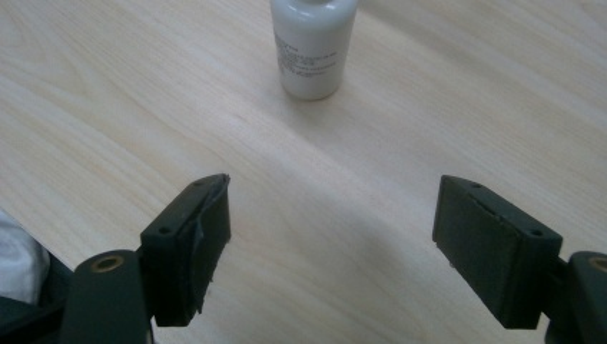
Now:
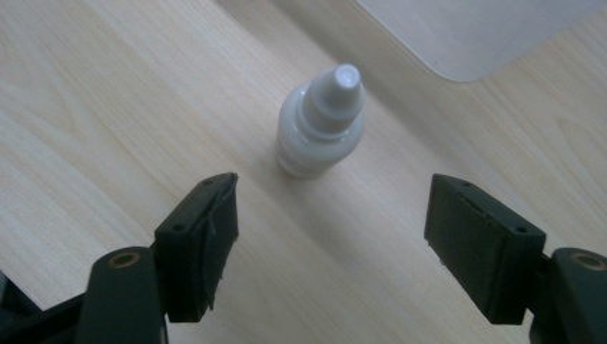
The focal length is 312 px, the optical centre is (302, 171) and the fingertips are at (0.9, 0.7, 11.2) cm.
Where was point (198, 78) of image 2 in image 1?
[195, 27]
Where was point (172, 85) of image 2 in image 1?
[172, 38]
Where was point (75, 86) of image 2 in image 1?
[83, 54]
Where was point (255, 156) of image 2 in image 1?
[261, 88]
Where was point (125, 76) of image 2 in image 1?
[128, 38]
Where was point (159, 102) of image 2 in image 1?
[162, 54]
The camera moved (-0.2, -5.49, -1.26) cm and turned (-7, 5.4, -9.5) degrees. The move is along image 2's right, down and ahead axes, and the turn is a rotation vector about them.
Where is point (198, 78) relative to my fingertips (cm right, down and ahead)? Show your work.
Match in image 1: (195, 27)
Lens distortion: small
Corrected for the turn = (195, 27) rotated by (7, -5.4, 9.5) degrees = (184, -49)
Disparity in y = -49 − 78 = -127 px
Pixels from centre = -49 − 171 = -220 px
Depth = (focal length × move down − pixels from centre × move ahead) / disparity = (312 × (-5.49) − (-220) × (-1.26)) / (-127) = (-1712.88 − 277.2) / (-127) = -1990.08 / (-127) = 15.7 cm
Right of the camera = (x − centre x) × depth / focal length = (198 − 302) × 15.7 / 312 = -5.2 cm
Down from the camera = (y − centre y) × depth / focal length = (78 − 171) × 15.7 / 312 = -4.7 cm
From the fingertips = (right, down, depth) − fingertips = (-5.2, -4.7, 15.7) − (0.9, 0.7, 11.2) = (-6.1, -5.4, 4.5) cm
Would closing now pinch that exact spot? no
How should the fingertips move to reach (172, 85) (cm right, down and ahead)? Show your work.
Match in image 1: (172, 38)
Lens distortion: small
Corrected for the turn = (172, 38) rotated by (7, -5.4, 9.5) degrees = (156, -42)
Disparity in y = -42 − 85 = -127 px
Pixels from centre = -42 − 171 = -213 px
Depth = (focal length × move down − pixels from centre × move ahead) / disparity = (312 × (-5.49) − (-213) × (-1.26)) / (-127) = (-1712.88 − 268.38) / (-127) = -1981.26 / (-127) = 15.6 cm
Right of the camera = (x − centre x) × depth / focal length = (172 − 302) × 15.6 / 312 = -6.5 cm
Down from the camera = (y − centre y) × depth / focal length = (85 − 171) × 15.6 / 312 = -4.3 cm
From the fingertips = (right, down, depth) − fingertips = (-6.5, -4.3, 15.6) − (0.9, 0.7, 11.2) = (-7.4, -5.0, 4.4) cm
Would closing now pinch that exact spot? no
